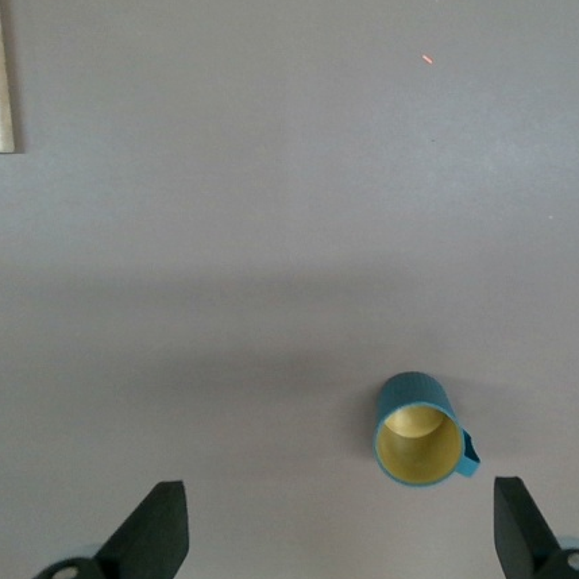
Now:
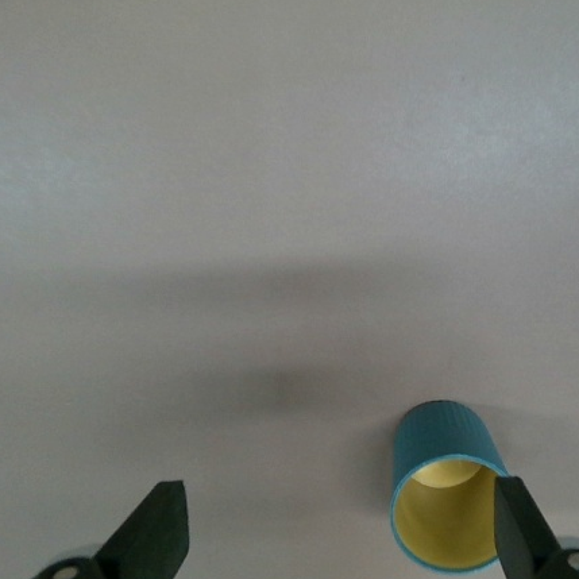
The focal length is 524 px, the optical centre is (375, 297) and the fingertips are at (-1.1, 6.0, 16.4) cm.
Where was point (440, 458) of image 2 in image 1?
[413, 403]
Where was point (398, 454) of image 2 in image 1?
[380, 406]
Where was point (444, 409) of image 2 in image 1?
[415, 377]
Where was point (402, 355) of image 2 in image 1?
[384, 339]
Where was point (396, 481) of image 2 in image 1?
[377, 421]
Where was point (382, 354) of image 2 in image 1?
[369, 337]
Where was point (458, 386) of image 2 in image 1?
[426, 362]
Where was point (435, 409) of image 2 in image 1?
[408, 377]
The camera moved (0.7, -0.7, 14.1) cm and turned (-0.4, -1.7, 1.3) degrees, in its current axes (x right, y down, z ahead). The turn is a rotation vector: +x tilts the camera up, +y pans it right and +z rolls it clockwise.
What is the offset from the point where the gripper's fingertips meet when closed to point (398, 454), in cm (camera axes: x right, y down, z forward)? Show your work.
Same point in image 1: (380, 406)
Lens distortion: small
With the camera's turn undone = (380, 406) rotated by (0.4, 1.7, -1.3) degrees = (398, 402)
Disparity in y = 402 − 454 = -52 px
Pixels from centre = 402 − 297 = 105 px
Depth = (focal length × move down − pixels from centre × move ahead) ÷ disparity = (524 × (-0.7) − 105 × 14.1) ÷ (-52) = (-366.8 − 1480.5) ÷ (-52) = -1847.3 ÷ (-52) = 35.5 cm
Right of the camera = (x − centre x) × depth ÷ focal length = (398 − 375) × 35.5 ÷ 524 = 1.6 cm
Down from the camera = (y − centre y) × depth ÷ focal length = (454 − 297) × 35.5 ÷ 524 = 10.6 cm
From the fingertips = (right, down, depth) − fingertips = (1.6, 10.6, 35.5) − (-1.1, 6.0, 16.4) = (2.7, 4.6, 19.1) cm
If I closed now, would that point be between the fingertips? no
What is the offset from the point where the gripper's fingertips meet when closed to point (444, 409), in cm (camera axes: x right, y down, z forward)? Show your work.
Same point in image 1: (415, 377)
Lens distortion: small
With the camera's turn undone = (415, 377) rotated by (0.4, 1.7, -1.3) degrees = (432, 372)
Disparity in y = 372 − 409 = -37 px
Pixels from centre = 372 − 297 = 75 px
Depth = (focal length × move down − pixels from centre × move ahead) ÷ disparity = (524 × (-0.7) − 75 × 14.1) ÷ (-37) = (-366.8 − 1057.5) ÷ (-37) = -1424.3 ÷ (-37) = 38.5 cm
Right of the camera = (x − centre x) × depth ÷ focal length = (444 − 375) × 38.5 ÷ 524 = 5.1 cm
Down from the camera = (y − centre y) × depth ÷ focal length = (409 − 297) × 38.5 ÷ 524 = 8.2 cm
From the fingertips = (right, down, depth) − fingertips = (5.1, 8.2, 38.5) − (-1.1, 6.0, 16.4) = (6.2, 2.2, 22.1) cm
If I closed now, would that point be between the fingertips? no
